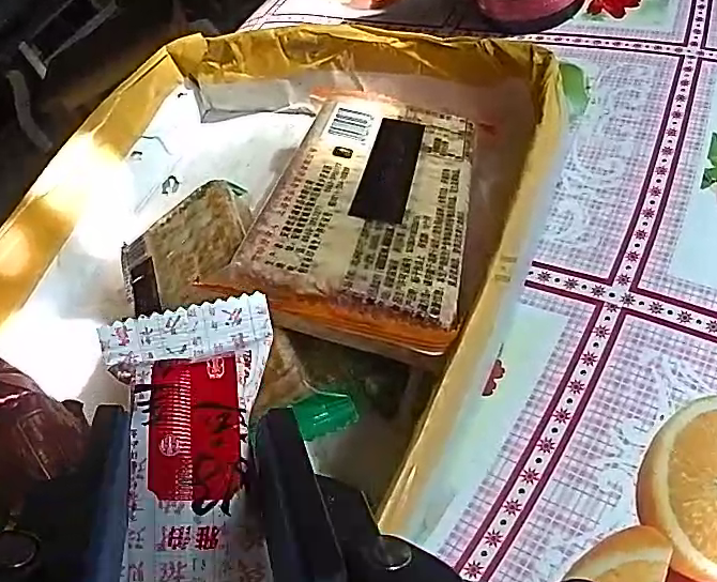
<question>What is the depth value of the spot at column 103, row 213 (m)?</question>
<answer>The camera is separated from the spot at column 103, row 213 by 0.276 m.</answer>
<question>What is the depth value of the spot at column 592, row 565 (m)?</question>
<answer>The camera is separated from the spot at column 592, row 565 by 0.147 m.</answer>
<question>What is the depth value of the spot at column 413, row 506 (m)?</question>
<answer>The camera is separated from the spot at column 413, row 506 by 0.152 m.</answer>
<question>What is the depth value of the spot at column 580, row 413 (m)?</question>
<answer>The camera is separated from the spot at column 580, row 413 by 0.173 m.</answer>
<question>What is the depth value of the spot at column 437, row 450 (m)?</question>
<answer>The camera is separated from the spot at column 437, row 450 by 0.157 m.</answer>
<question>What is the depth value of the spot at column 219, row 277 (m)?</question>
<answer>The camera is separated from the spot at column 219, row 277 by 0.161 m.</answer>
